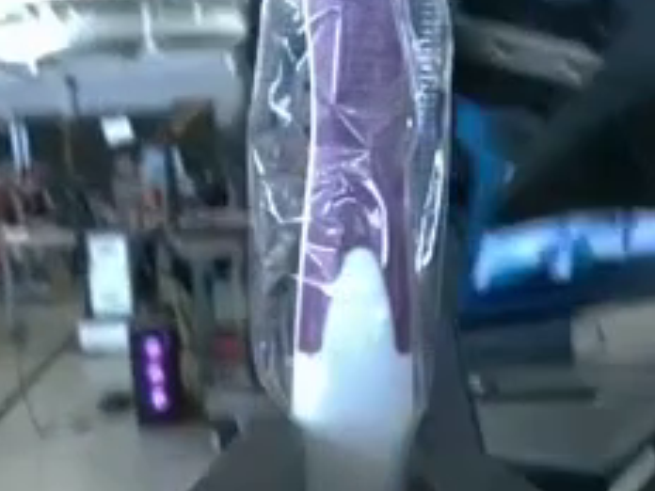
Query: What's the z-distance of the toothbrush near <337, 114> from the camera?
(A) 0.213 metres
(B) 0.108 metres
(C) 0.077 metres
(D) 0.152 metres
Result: B
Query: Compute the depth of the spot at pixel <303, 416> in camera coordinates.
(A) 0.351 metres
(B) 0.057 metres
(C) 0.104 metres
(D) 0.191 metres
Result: C
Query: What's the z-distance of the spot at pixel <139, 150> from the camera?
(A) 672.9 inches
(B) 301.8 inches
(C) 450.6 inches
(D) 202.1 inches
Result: D
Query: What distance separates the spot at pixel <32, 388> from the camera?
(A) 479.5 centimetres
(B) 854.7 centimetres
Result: A
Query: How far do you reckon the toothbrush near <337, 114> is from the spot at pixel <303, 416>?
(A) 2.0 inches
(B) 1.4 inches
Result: B
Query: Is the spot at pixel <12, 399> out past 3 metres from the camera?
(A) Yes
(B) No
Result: A
